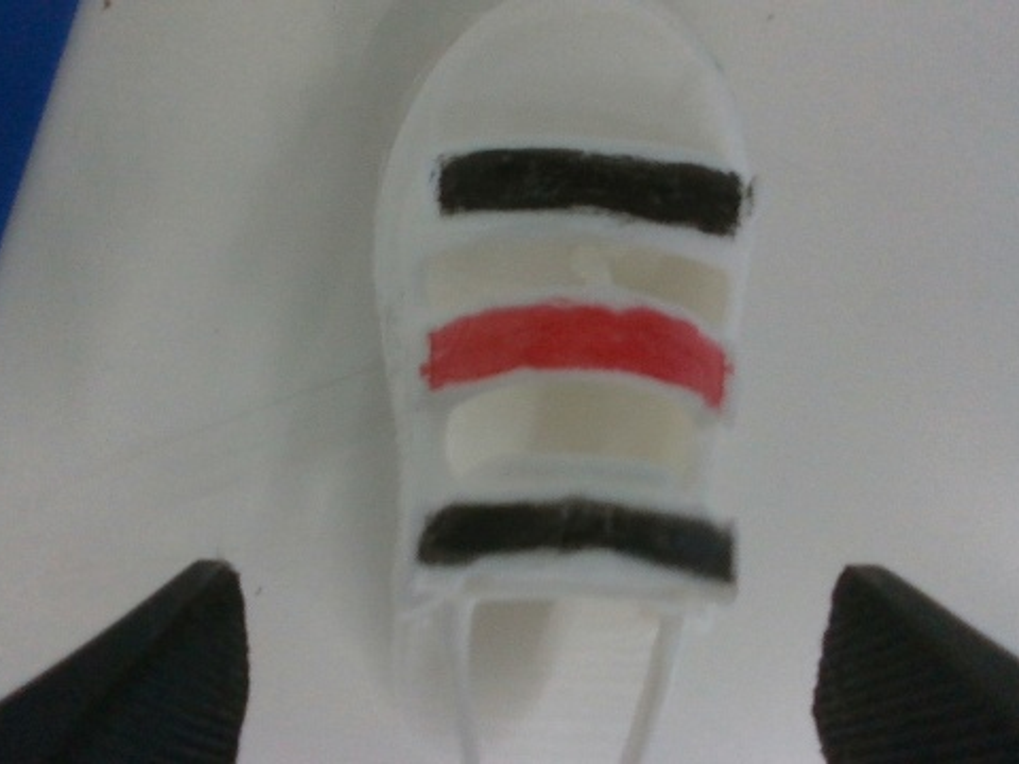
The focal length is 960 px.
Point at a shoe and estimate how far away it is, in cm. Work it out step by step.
Position in the image: (570, 319)
Edges: (389, 380), (729, 380)
Apparent size = 729 - 389 = 340 px
Physical size ≈ 4.7 cm
Distance from the camera = focal length × physical size / apparent size = 960 × 4.7 / 340 = 13.3 cm
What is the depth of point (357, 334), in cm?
15.6
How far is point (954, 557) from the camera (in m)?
0.171
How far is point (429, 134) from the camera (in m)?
0.139
